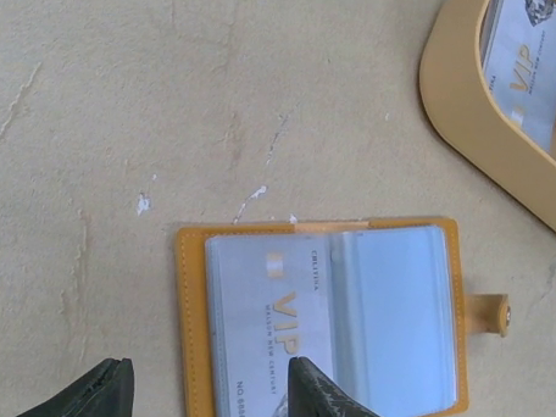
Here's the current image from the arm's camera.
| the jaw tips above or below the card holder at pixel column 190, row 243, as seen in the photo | Below. |
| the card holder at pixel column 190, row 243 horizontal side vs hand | Left. |
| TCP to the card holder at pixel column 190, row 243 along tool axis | 7.6 centimeters. |
